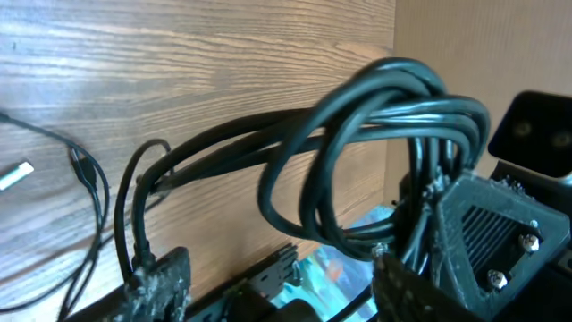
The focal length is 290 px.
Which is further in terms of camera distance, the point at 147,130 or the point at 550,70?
the point at 550,70

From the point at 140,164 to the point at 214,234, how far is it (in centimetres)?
15.4

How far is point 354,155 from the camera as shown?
2.247ft

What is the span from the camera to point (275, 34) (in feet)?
1.467

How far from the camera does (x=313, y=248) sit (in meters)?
0.625

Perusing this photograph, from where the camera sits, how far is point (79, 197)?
294mm

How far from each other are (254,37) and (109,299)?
41.3cm

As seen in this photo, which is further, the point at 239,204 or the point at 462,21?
the point at 462,21

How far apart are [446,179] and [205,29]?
0.349 m

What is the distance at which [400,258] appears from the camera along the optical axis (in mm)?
107

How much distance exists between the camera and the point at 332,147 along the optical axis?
0.280ft

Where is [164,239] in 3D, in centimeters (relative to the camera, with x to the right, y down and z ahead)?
(-15.7, 10.0, 37.1)

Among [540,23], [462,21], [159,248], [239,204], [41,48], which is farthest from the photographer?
[462,21]

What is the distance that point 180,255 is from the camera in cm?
8.8

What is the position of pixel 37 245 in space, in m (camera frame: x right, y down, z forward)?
(-0.239, 0.081, 0.276)

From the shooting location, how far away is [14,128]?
250 mm

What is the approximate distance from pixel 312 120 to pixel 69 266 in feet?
1.116

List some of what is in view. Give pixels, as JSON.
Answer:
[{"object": "cables", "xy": [420, 113]}]
